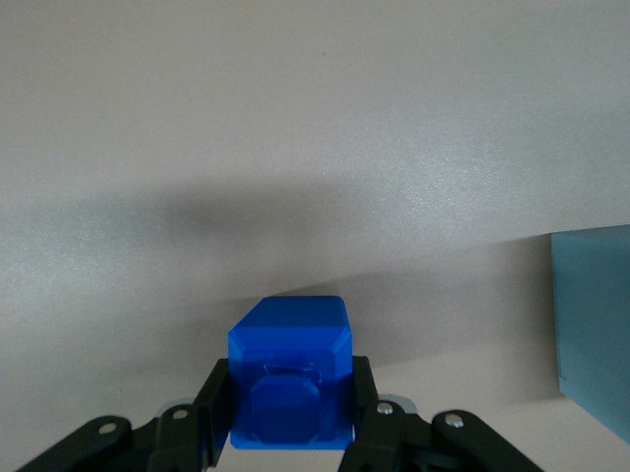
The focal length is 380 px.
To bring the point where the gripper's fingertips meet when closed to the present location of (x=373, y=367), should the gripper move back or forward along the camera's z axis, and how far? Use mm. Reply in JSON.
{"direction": "forward", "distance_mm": 51}

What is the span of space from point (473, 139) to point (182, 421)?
183mm

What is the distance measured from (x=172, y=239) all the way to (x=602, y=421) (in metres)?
0.23

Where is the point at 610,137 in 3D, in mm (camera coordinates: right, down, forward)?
(152, -52, 196)

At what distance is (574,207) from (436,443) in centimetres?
16.0

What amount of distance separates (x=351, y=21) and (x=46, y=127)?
0.17 m

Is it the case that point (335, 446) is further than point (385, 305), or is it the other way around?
point (385, 305)

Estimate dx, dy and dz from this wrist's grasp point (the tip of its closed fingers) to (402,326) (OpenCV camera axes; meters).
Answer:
(0.054, -0.005, 0.049)

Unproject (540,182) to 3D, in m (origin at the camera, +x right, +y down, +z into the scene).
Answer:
(0.116, -0.029, 0.198)

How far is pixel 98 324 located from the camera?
0.21 m

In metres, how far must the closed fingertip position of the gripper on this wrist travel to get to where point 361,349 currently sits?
0.06

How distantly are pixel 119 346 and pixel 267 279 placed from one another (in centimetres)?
9.1

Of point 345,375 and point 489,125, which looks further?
point 489,125

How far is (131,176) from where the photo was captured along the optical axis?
203mm

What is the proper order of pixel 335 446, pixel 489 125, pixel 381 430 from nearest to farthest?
1. pixel 381 430
2. pixel 335 446
3. pixel 489 125

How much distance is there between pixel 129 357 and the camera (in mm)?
208

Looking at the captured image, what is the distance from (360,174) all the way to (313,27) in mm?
81

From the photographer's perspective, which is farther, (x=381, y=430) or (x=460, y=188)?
(x=460, y=188)

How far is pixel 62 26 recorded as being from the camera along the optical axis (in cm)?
20.0

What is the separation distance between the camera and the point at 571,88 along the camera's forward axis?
0.20 m

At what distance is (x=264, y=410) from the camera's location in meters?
0.12

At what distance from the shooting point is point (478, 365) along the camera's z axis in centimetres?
20.4

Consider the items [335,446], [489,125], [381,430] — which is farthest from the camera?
[489,125]

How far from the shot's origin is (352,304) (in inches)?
8.03

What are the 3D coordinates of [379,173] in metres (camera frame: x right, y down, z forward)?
(0.032, -0.033, 0.200)

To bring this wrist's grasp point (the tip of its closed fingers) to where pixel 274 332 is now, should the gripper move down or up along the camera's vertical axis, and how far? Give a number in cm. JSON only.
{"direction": "up", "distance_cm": 1.9}

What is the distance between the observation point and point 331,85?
198 mm
